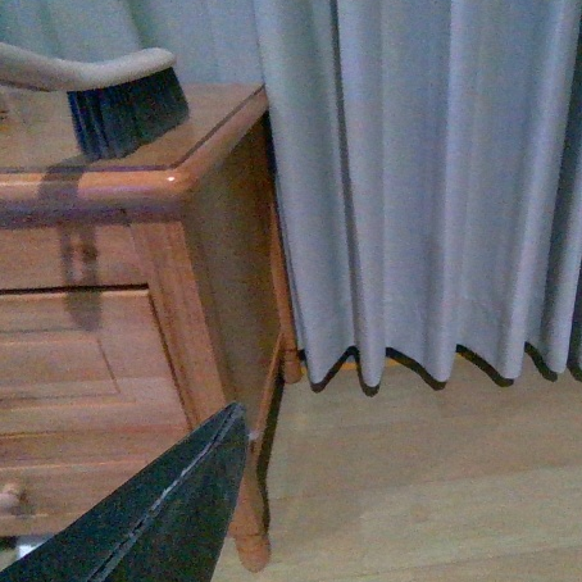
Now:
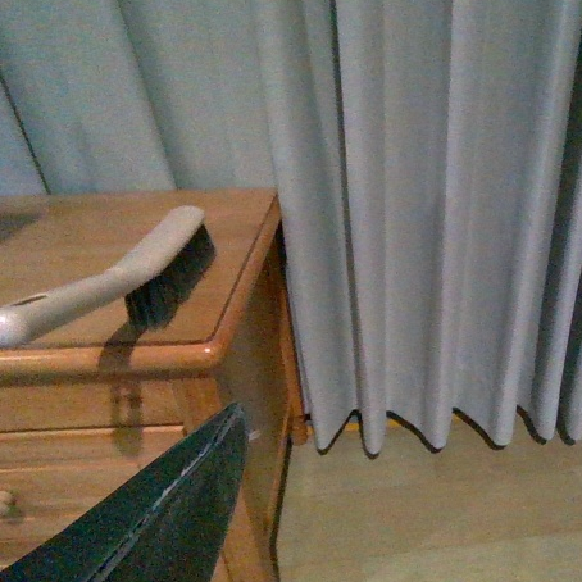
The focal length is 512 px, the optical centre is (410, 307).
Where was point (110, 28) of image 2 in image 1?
[112, 29]
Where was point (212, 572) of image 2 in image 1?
on the gripper
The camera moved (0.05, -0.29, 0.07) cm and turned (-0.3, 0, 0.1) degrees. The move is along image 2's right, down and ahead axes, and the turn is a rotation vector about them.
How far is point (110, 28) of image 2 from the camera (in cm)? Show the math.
Same point in image 1: (112, 29)
Lens distortion: small
Corrected for the turn = (112, 29) rotated by (0.3, 0, -0.1) degrees = (111, 26)
Parallax in y = 26 − 28 = -2 px, too small to triangulate
Depth ≈ 61.5 cm
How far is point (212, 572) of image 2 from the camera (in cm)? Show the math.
Same point in image 1: it moves with the camera, so can't triangulate
Depth ≈ 8.9 cm
